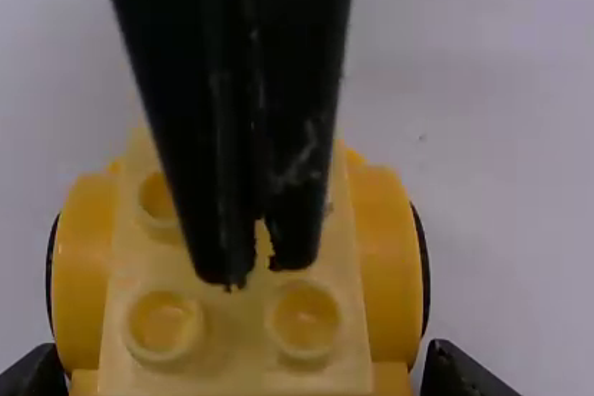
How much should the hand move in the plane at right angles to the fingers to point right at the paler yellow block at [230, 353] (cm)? left: 0.2 cm, then up: 2.3 cm
